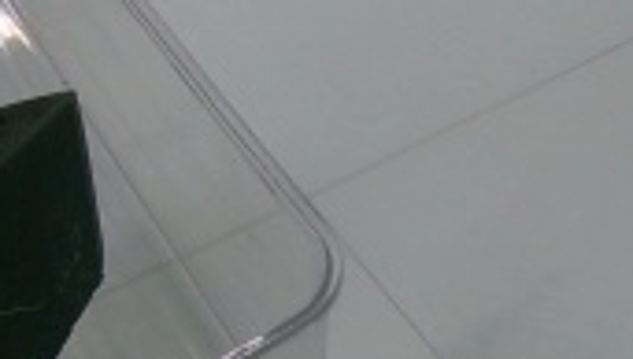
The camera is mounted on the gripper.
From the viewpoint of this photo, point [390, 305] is 19 centimetres away.
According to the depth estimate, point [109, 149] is 22 centimetres from the camera.
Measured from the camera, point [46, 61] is 24 centimetres away.
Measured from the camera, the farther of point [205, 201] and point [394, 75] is point [394, 75].
